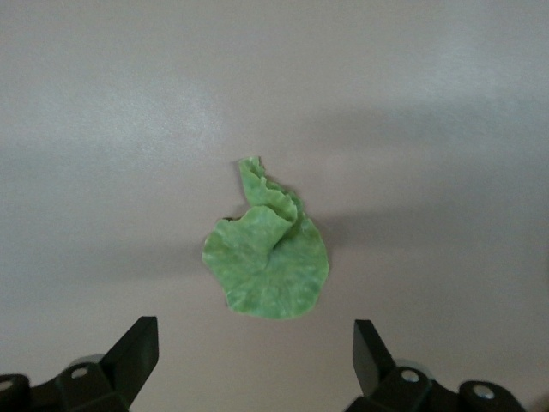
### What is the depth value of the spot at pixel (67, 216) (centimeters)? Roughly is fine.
I'd estimate 29 centimeters.

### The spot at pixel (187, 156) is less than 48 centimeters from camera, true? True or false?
True

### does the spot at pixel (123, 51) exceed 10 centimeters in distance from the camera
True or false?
True

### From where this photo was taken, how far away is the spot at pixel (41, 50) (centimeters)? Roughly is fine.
The spot at pixel (41, 50) sits about 26 centimeters away.

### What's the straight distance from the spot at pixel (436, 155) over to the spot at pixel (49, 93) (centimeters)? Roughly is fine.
Around 32 centimeters.

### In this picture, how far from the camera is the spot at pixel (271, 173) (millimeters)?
Depth: 283 millimeters.

